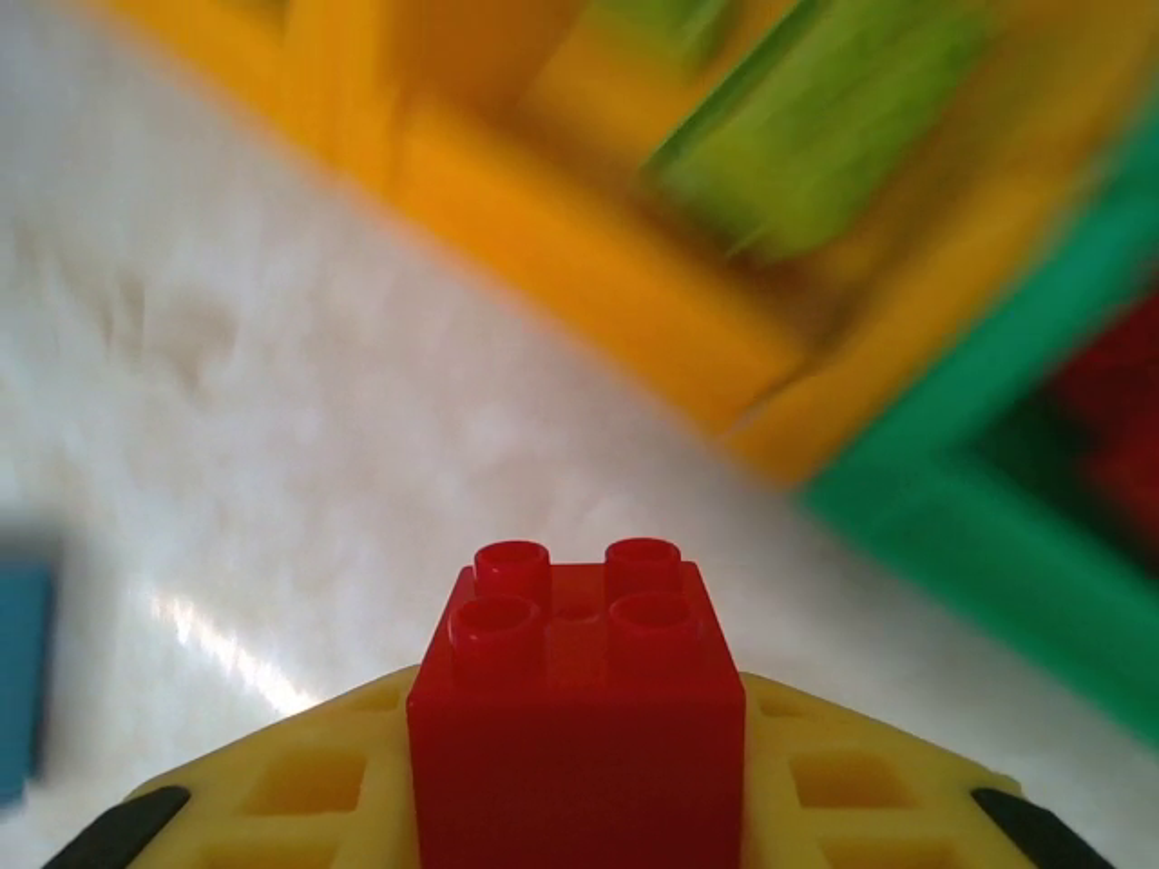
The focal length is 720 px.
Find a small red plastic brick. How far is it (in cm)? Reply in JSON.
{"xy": [576, 701], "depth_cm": 6.4}
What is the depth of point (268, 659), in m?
0.19
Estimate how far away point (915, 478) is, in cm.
12.5
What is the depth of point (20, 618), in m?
0.18
